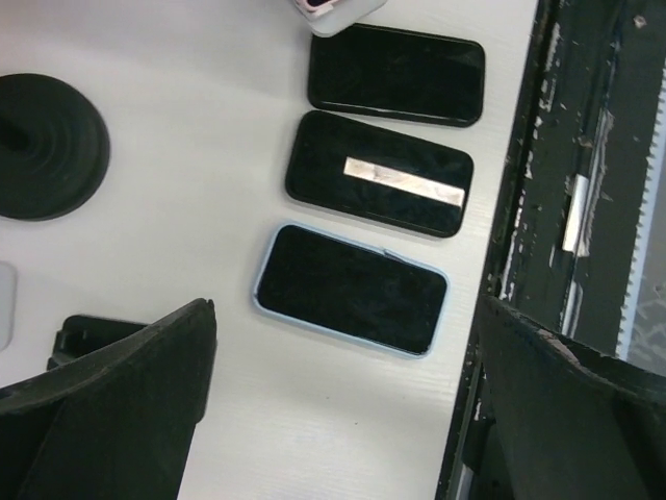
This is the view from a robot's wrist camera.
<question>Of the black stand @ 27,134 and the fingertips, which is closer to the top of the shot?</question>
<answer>The black stand @ 27,134 is nearer the top of the shot than the fingertips.</answer>
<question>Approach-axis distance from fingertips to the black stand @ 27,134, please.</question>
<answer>20 cm forward.</answer>
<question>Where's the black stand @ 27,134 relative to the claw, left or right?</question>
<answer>Hmm, left.</answer>
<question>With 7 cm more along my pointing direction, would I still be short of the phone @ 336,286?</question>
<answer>yes</answer>
